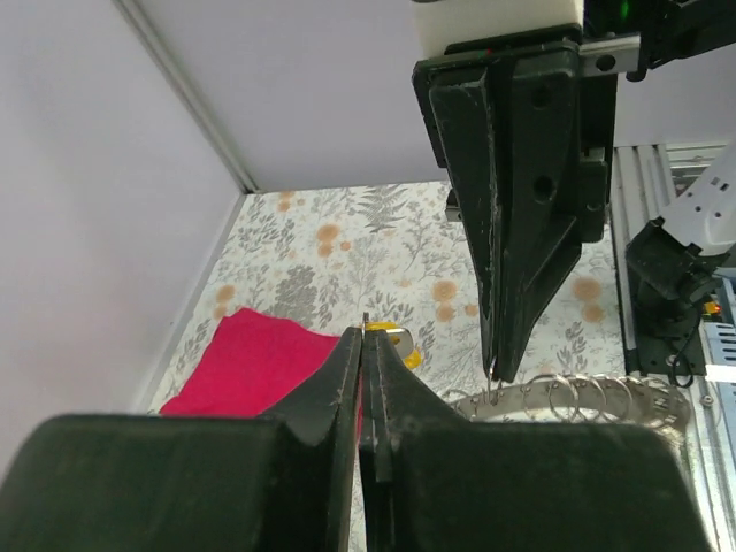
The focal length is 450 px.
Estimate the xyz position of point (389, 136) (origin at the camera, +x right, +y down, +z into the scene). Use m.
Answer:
(0.035, -0.274, 0.839)

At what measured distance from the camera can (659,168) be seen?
715mm

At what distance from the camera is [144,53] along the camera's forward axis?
750 mm

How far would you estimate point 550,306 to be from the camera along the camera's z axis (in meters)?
0.634

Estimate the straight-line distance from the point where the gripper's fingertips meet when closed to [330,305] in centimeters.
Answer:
59.8

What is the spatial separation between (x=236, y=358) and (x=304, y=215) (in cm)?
32.1

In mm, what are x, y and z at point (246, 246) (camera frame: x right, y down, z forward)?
(-246, -70, 888)

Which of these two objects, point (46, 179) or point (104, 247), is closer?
point (46, 179)

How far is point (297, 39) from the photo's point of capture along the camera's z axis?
0.716 meters

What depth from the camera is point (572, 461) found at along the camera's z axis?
1.23 inches

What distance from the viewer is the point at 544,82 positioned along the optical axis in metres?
0.144

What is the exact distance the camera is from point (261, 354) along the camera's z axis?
0.704m

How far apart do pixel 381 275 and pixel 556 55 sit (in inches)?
24.01

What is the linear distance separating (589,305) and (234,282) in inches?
23.76

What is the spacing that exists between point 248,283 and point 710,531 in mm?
726

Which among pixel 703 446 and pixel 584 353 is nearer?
pixel 703 446

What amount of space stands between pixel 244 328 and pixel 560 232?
2.077 ft

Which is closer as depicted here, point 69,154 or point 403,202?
point 69,154

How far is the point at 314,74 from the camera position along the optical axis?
2.497 feet

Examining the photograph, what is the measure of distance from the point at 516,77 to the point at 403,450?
0.146 m

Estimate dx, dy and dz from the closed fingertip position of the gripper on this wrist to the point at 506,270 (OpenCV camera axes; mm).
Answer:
(57, -23, 26)

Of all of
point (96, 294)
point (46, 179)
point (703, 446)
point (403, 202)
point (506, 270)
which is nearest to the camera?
point (506, 270)

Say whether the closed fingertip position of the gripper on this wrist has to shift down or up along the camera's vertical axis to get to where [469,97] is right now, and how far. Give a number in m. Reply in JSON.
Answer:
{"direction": "up", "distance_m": 0.084}

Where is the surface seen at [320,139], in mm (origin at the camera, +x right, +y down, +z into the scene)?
(-99, -280, 879)

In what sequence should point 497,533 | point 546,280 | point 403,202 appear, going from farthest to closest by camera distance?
point 403,202, point 546,280, point 497,533

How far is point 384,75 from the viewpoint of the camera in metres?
0.738

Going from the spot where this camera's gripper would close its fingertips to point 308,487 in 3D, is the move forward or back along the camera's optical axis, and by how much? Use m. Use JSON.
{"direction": "back", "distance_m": 0.102}
